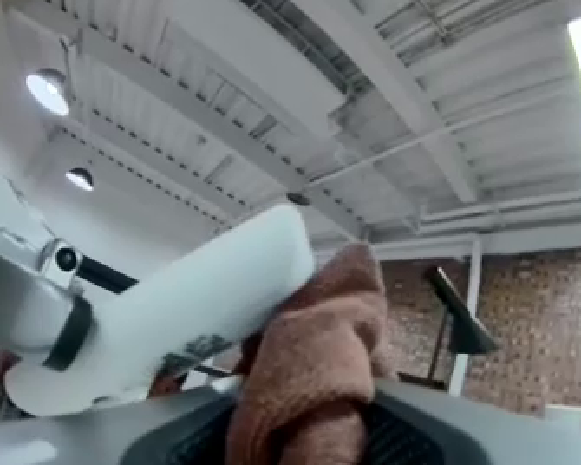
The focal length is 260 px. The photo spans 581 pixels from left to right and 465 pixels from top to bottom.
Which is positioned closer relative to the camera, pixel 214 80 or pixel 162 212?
pixel 214 80

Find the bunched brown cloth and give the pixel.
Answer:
(306, 410)

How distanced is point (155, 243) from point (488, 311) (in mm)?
5911

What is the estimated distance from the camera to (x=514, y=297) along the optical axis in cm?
190.0

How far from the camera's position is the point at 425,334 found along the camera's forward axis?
2462 mm

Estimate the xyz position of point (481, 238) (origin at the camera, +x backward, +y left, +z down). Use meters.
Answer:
(-2.403, -2.046, 0.042)

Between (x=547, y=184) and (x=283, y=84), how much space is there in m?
2.640

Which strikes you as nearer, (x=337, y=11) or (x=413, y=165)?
(x=337, y=11)

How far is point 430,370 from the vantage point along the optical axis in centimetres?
48.0

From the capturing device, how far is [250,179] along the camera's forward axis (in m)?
4.100

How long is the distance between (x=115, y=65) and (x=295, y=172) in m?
2.481

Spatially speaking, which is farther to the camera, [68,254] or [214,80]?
[214,80]

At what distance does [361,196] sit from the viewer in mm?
3393

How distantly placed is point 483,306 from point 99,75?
5281 mm

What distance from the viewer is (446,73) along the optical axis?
1598mm

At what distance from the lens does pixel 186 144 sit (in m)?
3.771

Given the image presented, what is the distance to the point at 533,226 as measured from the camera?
2.010 m

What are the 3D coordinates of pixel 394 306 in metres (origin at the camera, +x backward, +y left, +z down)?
(-2.961, -1.270, 0.897)
